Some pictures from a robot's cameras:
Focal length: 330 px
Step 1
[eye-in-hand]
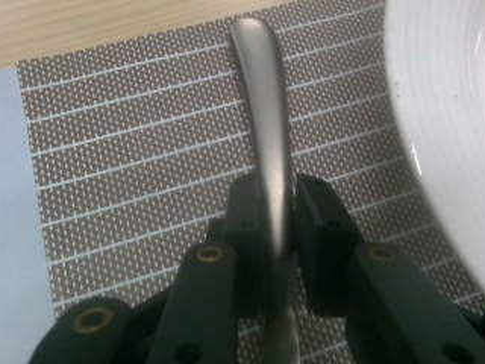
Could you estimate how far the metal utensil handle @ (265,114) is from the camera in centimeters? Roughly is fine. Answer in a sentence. Its depth is about 10 centimetres.
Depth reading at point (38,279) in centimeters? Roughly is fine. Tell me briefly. 10 centimetres, roughly.
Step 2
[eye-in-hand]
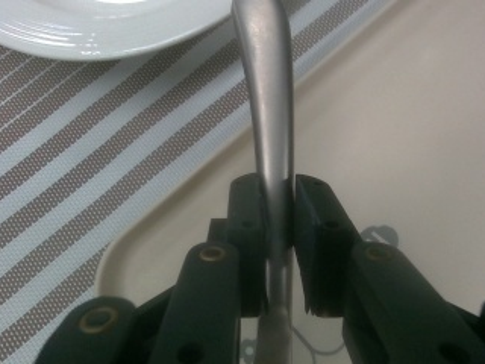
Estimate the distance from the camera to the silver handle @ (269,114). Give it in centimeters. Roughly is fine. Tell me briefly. 9 centimetres from the camera.
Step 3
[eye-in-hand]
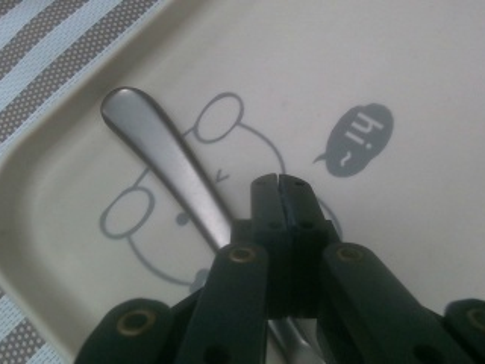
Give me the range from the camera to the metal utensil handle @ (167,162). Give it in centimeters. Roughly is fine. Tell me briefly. Approximately 12 centimetres.
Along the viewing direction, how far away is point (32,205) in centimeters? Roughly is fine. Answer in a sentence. The camera is 12 centimetres from point (32,205).
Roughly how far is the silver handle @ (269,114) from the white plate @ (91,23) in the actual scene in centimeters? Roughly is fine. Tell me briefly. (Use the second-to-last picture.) Estimated: 12 centimetres.
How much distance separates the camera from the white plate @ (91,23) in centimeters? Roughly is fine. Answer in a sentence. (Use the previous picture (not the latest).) The depth is 16 centimetres.
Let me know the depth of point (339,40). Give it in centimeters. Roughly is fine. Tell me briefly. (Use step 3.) Close to 13 centimetres.
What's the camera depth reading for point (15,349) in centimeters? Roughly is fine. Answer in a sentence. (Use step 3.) Its depth is about 11 centimetres.
